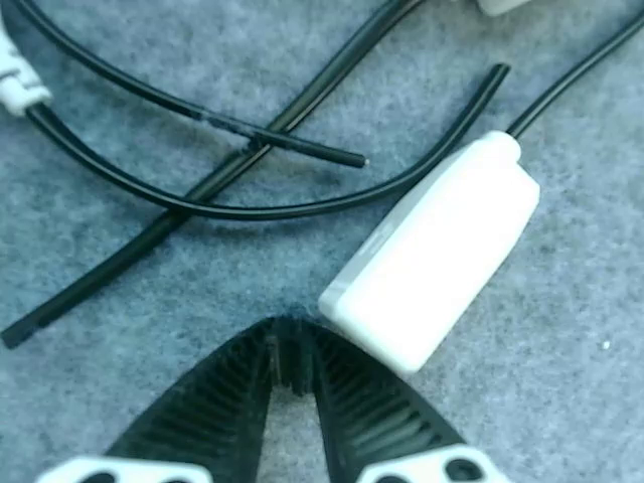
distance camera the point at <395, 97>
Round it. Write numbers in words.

Eleven centimetres

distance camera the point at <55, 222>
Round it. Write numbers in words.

Eleven centimetres

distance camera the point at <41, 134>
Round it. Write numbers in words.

Eleven centimetres

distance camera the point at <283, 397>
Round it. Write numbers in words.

Twelve centimetres

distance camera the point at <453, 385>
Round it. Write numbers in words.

Twelve centimetres

